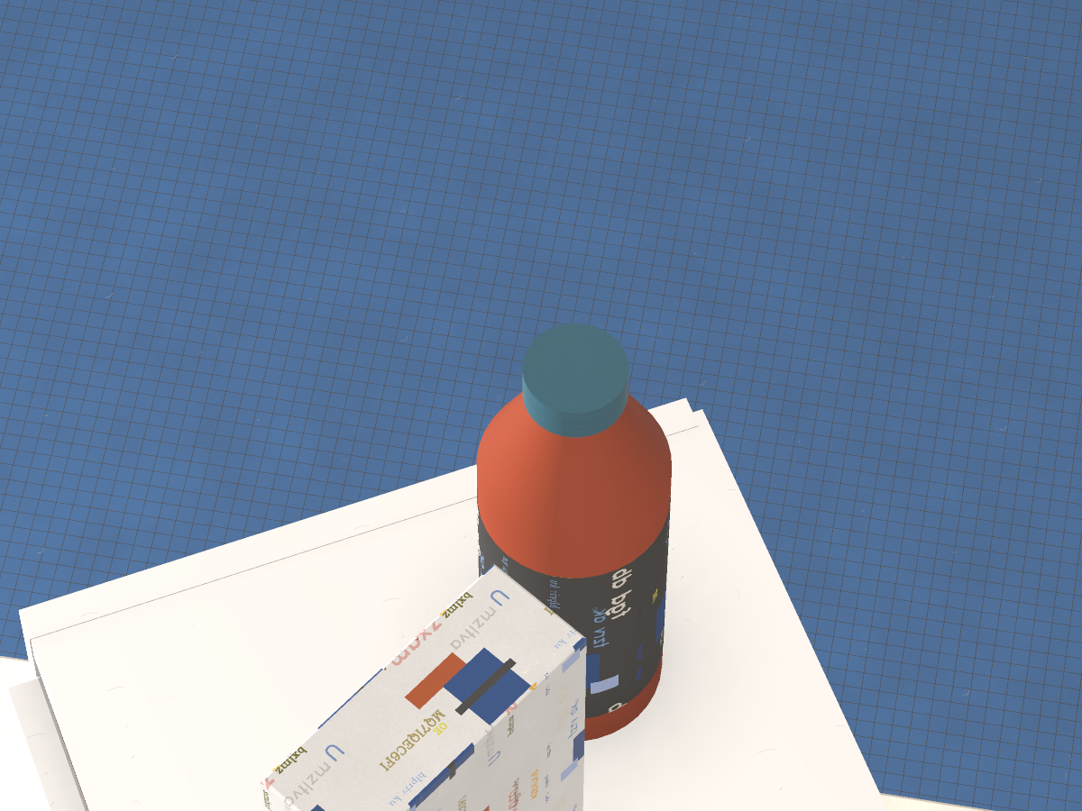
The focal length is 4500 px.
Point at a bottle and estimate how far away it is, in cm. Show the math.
Location: (583, 512)
Opposite edges: (478, 532), (668, 532)
Span in pixels = 668 - 478 = 190 px
Actual span ≈ 5.6 cm
Distance from the camera = focal length · actual span / span in pixels = 4500 · 5.6 / 190 = 132.6 cm
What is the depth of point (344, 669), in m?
1.411
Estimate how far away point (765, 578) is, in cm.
142.9
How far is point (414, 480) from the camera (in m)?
3.127
